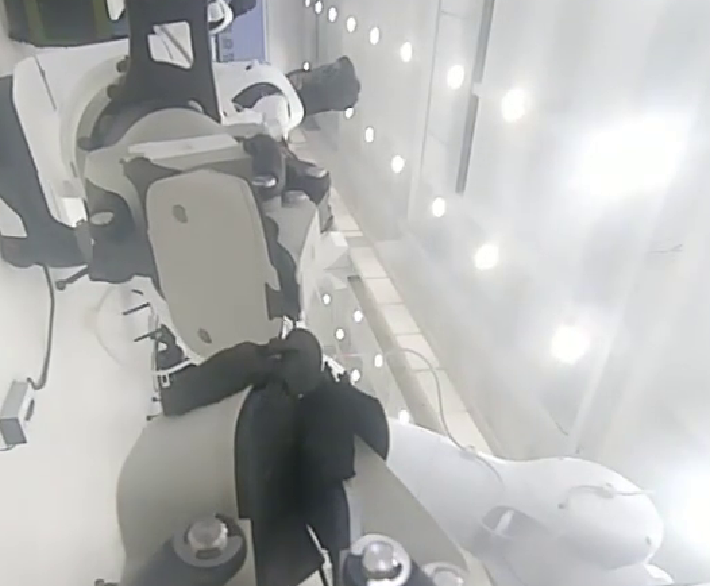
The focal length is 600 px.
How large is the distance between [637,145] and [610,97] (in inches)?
17.42

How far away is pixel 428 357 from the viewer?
19.719 ft

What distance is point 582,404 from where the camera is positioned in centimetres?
470.9

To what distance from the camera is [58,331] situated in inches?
112.25

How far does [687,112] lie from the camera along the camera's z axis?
416.2cm

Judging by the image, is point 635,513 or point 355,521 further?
point 635,513

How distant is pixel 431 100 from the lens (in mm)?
6737

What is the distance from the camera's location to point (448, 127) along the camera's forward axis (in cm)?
660.3

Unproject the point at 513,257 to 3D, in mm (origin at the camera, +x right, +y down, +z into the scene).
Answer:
(1347, -233, 5514)

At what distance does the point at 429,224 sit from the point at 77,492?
4.779 metres

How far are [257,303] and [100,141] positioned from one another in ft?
0.473

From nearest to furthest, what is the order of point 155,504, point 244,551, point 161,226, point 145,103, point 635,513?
1. point 244,551
2. point 155,504
3. point 161,226
4. point 145,103
5. point 635,513

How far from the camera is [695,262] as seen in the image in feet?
13.100

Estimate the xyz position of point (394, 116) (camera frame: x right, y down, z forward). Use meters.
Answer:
(0.381, -1.792, 7.067)

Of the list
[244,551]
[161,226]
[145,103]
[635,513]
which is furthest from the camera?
[635,513]

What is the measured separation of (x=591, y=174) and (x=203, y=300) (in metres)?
5.027

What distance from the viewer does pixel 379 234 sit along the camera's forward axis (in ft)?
22.927

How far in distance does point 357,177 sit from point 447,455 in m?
6.886

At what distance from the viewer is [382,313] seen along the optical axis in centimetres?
630.9

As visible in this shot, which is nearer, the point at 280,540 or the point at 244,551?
the point at 244,551

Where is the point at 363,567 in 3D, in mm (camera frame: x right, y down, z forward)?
(1, 40, 82)

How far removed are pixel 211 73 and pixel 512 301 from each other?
541.4cm
